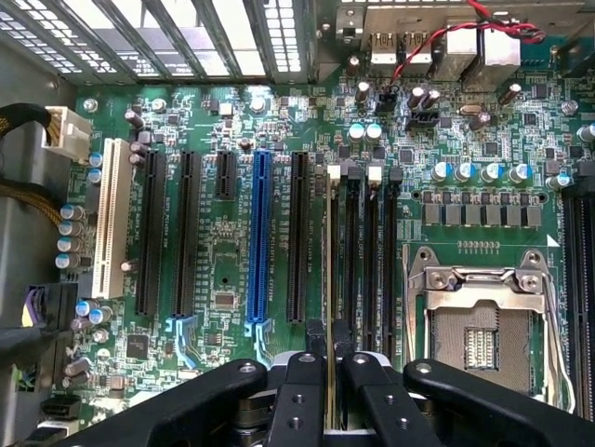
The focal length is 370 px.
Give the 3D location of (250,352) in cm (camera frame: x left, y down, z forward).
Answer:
(2.5, 6.7, 19.5)

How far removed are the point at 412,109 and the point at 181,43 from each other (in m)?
0.124

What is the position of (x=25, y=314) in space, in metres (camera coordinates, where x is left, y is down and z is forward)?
(0.128, 0.041, 0.171)

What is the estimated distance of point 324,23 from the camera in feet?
0.606

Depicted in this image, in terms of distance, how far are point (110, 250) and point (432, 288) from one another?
0.554 ft

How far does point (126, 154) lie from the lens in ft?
0.659

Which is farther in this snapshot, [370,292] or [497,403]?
[370,292]

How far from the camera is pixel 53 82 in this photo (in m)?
0.207

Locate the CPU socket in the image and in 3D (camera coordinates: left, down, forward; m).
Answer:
(479, 326), at (-0.093, 0.050, 0.186)

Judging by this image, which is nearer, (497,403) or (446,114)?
(497,403)

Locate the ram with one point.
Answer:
(330, 280)

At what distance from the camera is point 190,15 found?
15.5 centimetres

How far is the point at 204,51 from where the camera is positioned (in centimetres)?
18.3

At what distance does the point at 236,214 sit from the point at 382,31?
123mm

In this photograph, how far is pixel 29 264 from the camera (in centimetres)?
19.2

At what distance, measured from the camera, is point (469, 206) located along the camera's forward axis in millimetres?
191

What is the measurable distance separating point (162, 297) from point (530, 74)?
0.776ft

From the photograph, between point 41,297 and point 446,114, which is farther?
point 446,114

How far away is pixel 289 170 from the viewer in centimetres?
20.3
